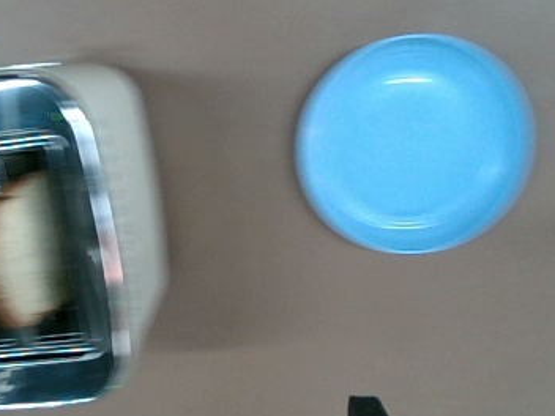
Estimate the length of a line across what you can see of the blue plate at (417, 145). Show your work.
Real span: about 19.8 cm
Edges: (414, 35), (414, 252)
Apparent span = 252 - 35 = 217 px
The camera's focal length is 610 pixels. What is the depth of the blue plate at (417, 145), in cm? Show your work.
Depth = focal length * real span / apparent span = 610 * 19.8 / 217 = 55.7 cm
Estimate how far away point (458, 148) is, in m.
0.55
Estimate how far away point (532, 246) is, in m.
0.58
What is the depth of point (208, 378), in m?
0.63
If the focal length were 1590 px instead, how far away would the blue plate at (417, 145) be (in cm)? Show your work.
Depth = focal length * real span / apparent span = 1590 * 19.8 / 217 = 145.1 cm
